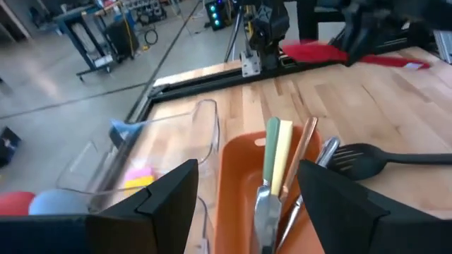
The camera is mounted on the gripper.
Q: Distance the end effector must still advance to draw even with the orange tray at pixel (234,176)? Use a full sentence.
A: The approach depth from the fingertips to the orange tray at pixel (234,176) is about 8.3 inches.
